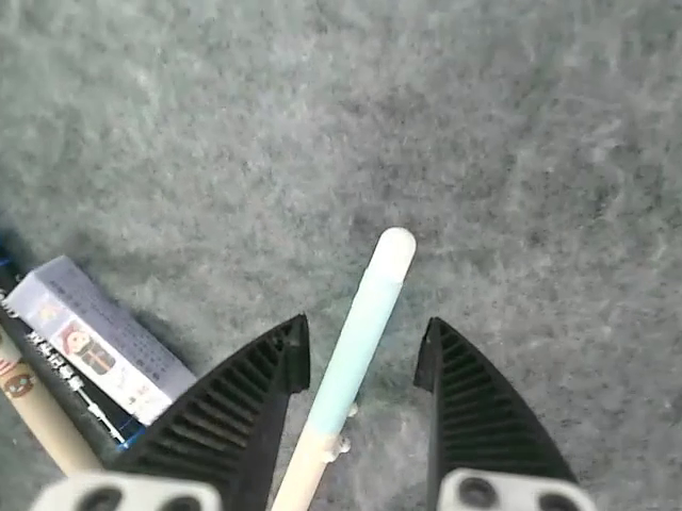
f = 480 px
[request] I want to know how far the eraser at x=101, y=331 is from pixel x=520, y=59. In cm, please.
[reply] 14.6
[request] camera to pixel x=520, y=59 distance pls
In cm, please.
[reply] 13.3
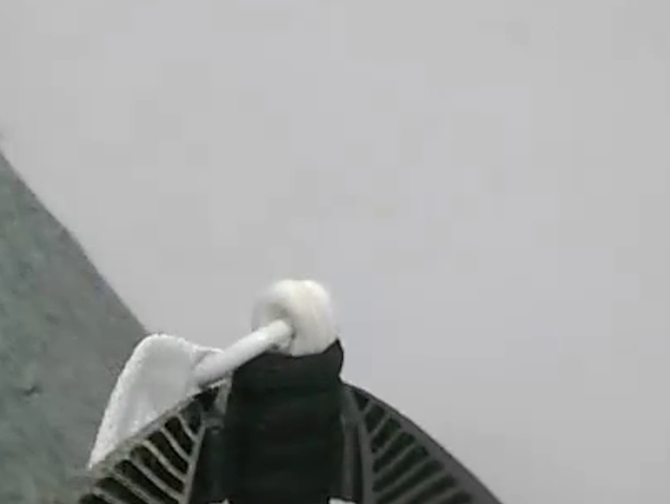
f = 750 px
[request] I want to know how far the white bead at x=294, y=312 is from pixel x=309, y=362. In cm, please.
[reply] 0.8
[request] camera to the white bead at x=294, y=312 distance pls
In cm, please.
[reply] 12.3
